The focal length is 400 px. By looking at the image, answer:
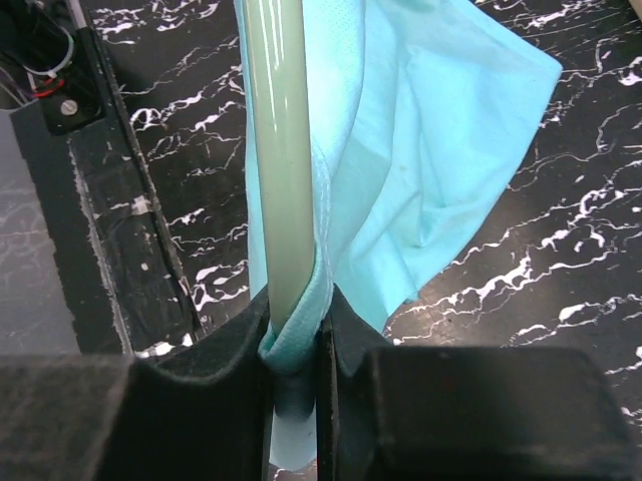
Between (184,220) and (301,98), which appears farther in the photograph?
(184,220)

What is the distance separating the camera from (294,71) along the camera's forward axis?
86 mm

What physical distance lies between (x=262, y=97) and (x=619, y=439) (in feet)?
0.27

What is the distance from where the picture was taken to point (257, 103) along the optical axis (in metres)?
0.09

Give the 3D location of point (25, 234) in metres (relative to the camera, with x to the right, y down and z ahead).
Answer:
(-0.338, -0.011, 0.445)

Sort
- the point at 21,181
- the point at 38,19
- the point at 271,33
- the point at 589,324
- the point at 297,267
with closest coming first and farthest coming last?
the point at 271,33, the point at 297,267, the point at 589,324, the point at 38,19, the point at 21,181

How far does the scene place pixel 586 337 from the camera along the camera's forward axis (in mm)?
368

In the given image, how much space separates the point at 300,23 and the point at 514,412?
0.273ft

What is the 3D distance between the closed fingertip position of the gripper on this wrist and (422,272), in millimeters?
255

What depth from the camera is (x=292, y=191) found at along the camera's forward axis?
0.318 ft

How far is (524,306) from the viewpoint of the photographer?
378 mm

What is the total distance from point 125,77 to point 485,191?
1.400 feet

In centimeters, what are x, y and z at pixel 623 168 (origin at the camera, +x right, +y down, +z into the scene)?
(30.2, -7.5, 39.0)

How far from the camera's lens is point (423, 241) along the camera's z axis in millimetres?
379

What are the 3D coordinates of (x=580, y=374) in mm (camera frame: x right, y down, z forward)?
(22, 11, 33)

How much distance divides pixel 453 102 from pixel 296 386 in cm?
37.3

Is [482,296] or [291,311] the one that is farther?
[482,296]

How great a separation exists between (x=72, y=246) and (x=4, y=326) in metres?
0.11

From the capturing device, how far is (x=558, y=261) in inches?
15.04

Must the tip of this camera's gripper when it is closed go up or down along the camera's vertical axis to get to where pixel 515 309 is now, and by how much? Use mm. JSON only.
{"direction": "down", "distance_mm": 46}

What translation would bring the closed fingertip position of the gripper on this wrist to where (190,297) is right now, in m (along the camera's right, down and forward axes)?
(-0.131, 0.039, 0.267)

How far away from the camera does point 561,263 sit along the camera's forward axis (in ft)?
1.25

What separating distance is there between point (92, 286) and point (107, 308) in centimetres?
3.1

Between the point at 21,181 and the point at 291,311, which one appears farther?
the point at 21,181

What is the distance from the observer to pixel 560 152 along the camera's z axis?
399 millimetres

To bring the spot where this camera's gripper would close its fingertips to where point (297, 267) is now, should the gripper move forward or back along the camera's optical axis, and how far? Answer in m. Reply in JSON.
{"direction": "back", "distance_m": 0.045}

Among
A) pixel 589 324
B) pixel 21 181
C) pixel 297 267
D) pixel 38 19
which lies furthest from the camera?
pixel 21 181
